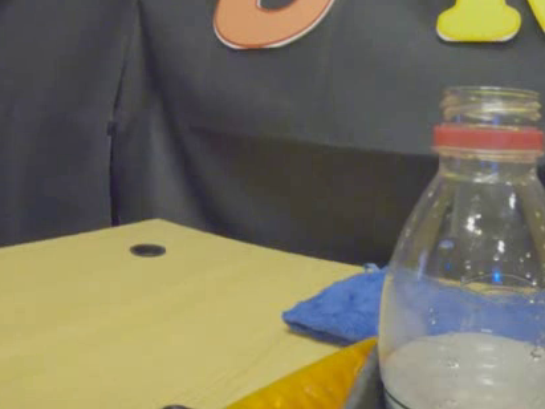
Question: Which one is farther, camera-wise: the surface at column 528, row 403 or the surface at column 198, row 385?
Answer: the surface at column 198, row 385

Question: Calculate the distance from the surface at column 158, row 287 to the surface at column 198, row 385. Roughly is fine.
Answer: around 22 cm

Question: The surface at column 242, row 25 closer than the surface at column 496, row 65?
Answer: no

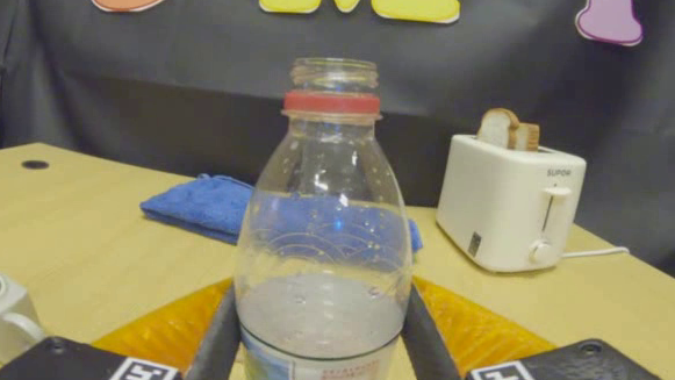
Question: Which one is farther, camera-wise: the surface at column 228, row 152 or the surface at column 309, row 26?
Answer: the surface at column 228, row 152

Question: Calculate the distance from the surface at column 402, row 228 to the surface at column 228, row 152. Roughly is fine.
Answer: around 60 cm

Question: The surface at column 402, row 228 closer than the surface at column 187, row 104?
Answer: yes

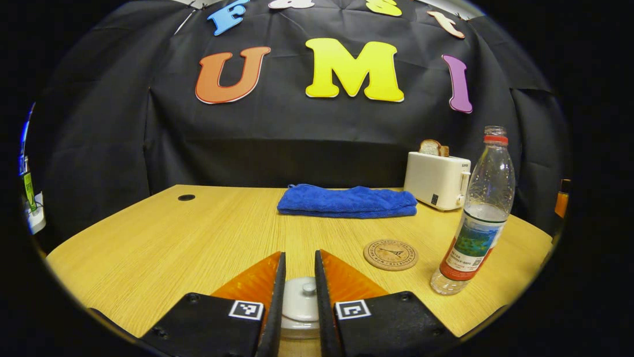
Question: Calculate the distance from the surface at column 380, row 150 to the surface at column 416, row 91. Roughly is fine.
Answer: around 30 cm

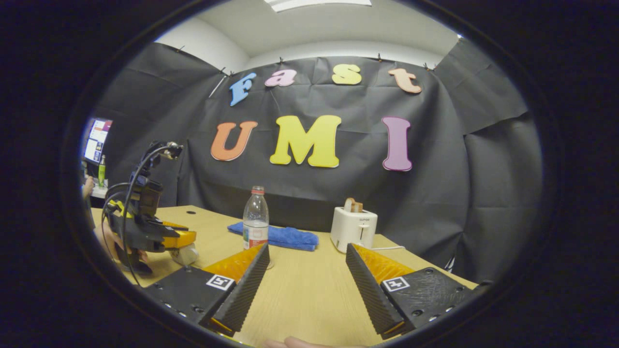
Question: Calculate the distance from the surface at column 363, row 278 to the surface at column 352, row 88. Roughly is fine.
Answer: around 97 cm

